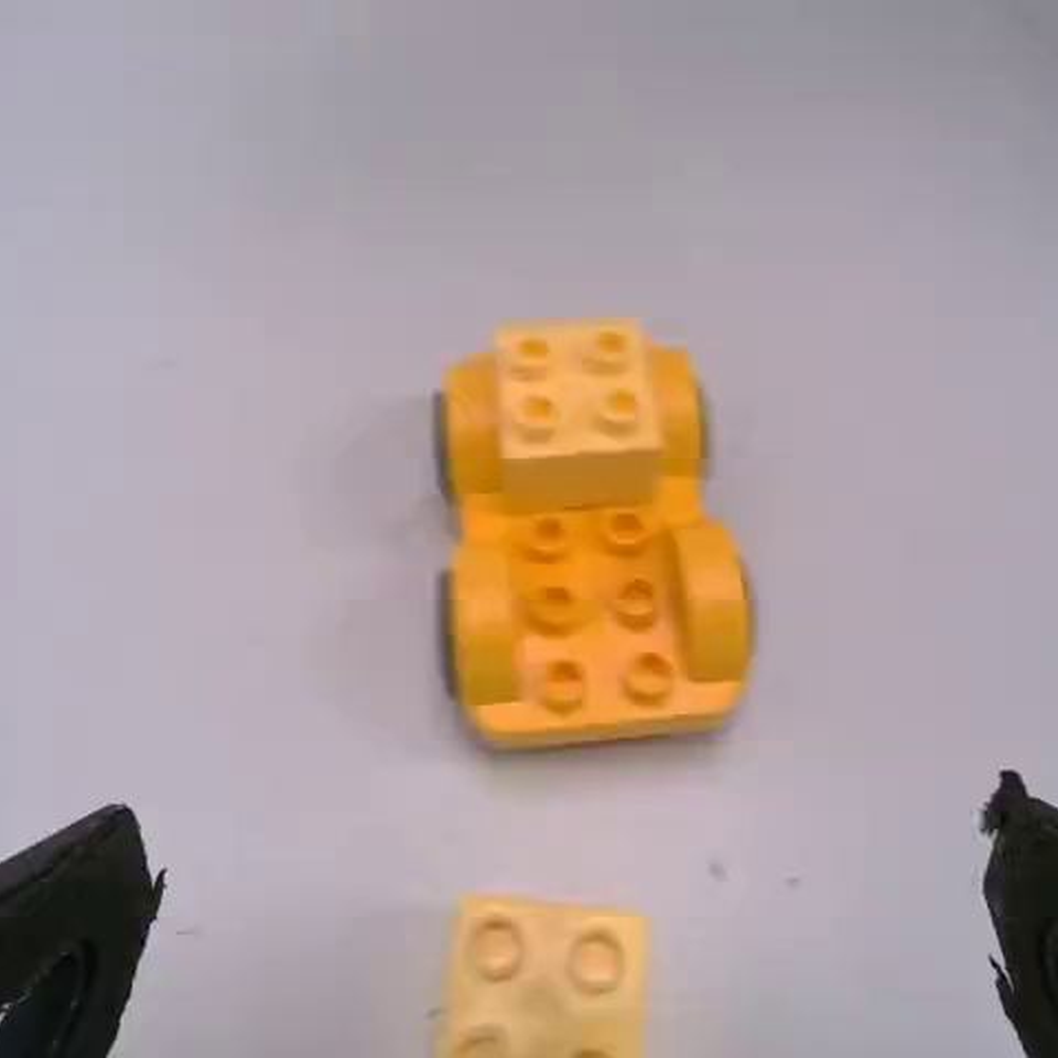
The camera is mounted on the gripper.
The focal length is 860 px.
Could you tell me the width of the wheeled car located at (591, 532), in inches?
around 2.2 inches
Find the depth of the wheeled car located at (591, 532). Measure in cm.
around 17.8 centimeters
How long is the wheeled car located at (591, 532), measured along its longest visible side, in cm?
around 8.8 centimeters
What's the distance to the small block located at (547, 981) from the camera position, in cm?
around 13.2 centimeters
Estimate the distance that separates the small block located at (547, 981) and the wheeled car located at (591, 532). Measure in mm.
around 84 millimeters
